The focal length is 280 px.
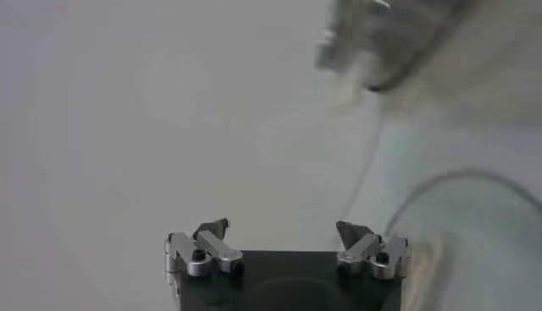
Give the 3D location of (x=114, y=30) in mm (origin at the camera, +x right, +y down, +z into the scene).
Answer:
(-344, -275, 602)

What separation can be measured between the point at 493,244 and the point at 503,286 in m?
0.04

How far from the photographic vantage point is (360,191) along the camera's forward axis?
24.11 inches

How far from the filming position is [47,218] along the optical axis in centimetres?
64.8

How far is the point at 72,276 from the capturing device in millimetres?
658

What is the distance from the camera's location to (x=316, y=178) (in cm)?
65.2

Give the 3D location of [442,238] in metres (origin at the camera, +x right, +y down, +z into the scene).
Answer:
(0.213, 0.103, 0.345)

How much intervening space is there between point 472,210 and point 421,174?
0.11 m

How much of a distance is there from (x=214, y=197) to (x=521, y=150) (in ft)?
1.79

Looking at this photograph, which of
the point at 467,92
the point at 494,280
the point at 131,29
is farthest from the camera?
the point at 131,29

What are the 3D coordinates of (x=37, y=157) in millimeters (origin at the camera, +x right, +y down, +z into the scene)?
(-541, 2, 635)

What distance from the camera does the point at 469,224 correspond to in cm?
31.2

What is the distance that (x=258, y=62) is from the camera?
624 millimetres

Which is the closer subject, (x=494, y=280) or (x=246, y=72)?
(x=494, y=280)

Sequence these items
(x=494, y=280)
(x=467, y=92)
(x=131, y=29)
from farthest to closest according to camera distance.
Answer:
(x=131, y=29), (x=467, y=92), (x=494, y=280)

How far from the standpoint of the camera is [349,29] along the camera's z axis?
234mm

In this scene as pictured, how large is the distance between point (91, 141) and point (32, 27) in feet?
0.88

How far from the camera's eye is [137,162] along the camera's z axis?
64.2 centimetres

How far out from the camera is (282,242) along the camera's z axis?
2.172ft

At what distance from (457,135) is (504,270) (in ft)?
0.56

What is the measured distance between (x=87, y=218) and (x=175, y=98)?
352 millimetres

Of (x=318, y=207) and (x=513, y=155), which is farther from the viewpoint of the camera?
(x=318, y=207)

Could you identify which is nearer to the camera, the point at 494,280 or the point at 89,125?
the point at 494,280
